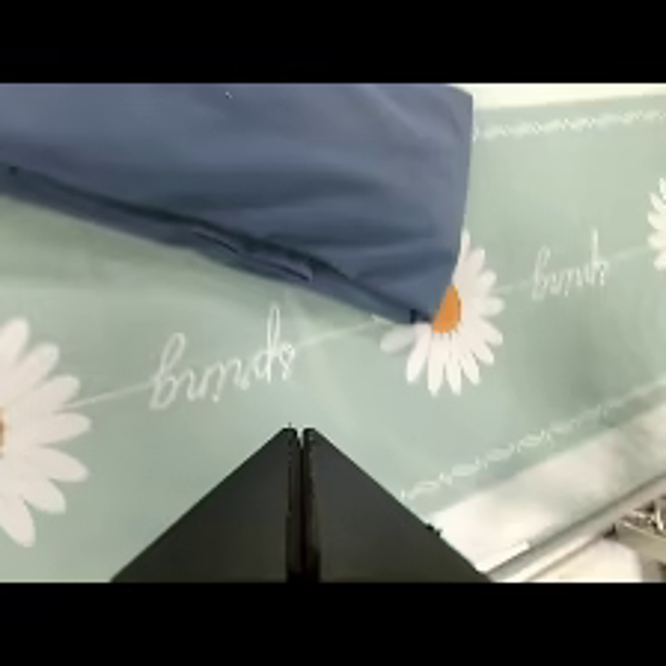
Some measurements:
The spot at (640, 263) lies at roughly 0.632 metres from the camera.
The distance from the camera to the spot at (295, 286) is 0.447 metres.
The camera sees the spot at (628, 548) at a depth of 0.582 metres.
Depth-wise, of the spot at (593, 533) and the spot at (364, 465), the nearer is the spot at (364, 465).
